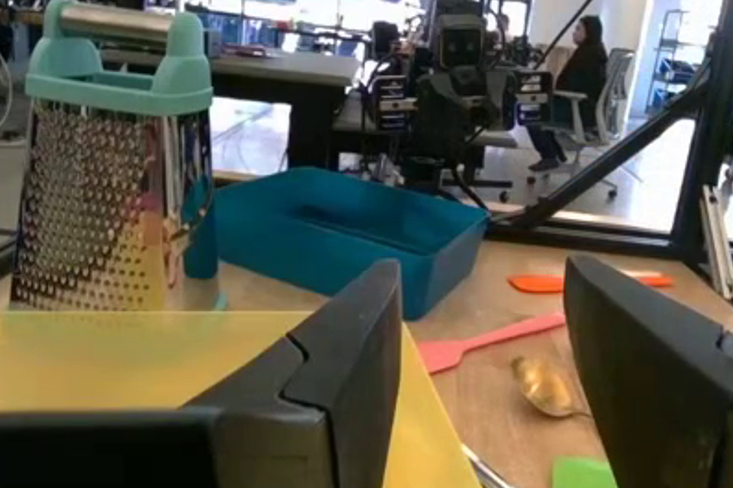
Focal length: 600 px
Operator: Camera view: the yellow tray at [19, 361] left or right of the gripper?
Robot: left
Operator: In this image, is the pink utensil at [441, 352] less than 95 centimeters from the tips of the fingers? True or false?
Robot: True.
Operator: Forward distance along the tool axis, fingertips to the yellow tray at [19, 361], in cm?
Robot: 19.1
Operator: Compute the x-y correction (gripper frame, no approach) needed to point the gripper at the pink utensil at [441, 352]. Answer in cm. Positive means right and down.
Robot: (0.3, 24.8)
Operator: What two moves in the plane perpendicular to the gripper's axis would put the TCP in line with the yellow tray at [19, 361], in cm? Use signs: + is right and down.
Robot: (-24.8, 16.7)
